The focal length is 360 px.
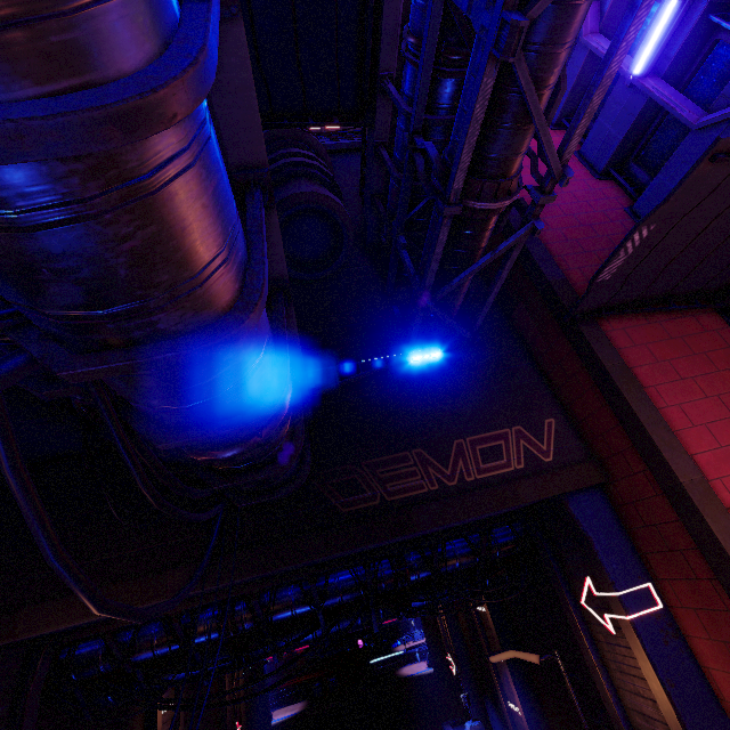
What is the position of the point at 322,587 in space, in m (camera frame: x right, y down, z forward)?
(-1.23, 6.43, 10.52)

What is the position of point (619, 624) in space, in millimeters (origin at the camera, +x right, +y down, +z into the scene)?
(5394, 5490, 7723)

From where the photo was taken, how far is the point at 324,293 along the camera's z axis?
11.8m

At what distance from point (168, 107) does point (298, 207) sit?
28.3 ft

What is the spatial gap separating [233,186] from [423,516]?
23.2ft

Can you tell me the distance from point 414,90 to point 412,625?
57093 millimetres

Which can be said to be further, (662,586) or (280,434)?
(662,586)

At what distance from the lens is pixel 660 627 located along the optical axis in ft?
24.3

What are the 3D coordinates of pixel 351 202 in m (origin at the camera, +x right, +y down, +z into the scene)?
(-0.53, -6.62, 14.88)

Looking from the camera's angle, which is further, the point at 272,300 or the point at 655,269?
the point at 655,269

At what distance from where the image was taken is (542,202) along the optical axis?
6941 mm

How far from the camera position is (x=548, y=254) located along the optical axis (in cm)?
952

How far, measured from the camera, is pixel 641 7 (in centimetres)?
464

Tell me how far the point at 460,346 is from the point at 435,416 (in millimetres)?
2540

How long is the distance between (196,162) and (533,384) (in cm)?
986

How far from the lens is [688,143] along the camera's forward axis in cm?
909

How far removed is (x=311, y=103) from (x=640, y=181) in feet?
32.3

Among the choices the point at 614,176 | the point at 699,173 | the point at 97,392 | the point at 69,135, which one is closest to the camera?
the point at 69,135

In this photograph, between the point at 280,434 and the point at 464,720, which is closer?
the point at 280,434

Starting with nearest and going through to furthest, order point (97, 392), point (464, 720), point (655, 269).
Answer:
point (97, 392)
point (655, 269)
point (464, 720)

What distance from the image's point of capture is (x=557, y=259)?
9688mm

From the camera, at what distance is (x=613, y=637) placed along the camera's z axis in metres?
8.32

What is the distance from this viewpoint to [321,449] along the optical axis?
875 centimetres
